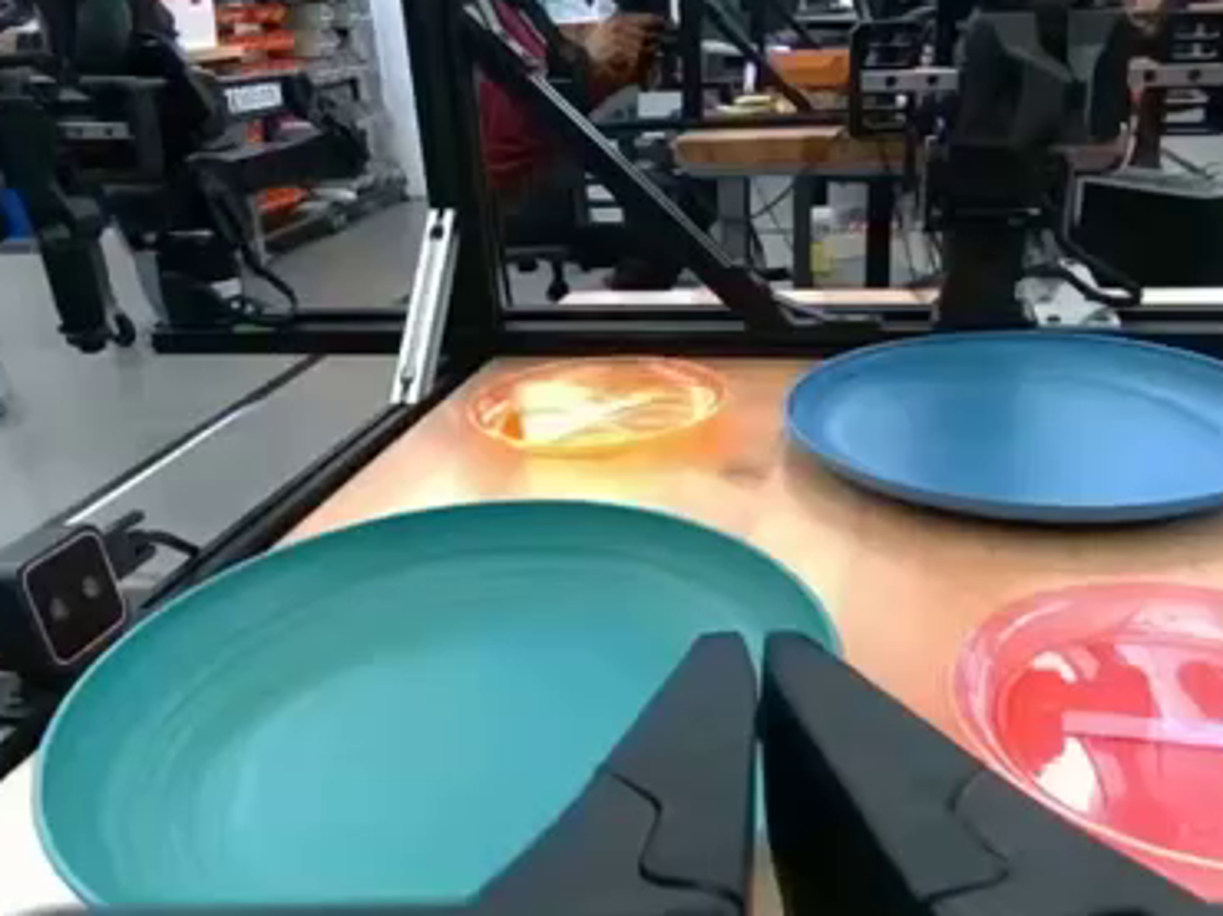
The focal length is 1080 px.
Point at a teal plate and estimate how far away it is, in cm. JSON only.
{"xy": [348, 722], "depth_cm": 39.2}
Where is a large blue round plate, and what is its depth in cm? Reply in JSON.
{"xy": [1009, 424], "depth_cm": 59.1}
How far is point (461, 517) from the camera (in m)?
0.461
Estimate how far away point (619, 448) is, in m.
0.604
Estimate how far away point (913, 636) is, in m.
0.420
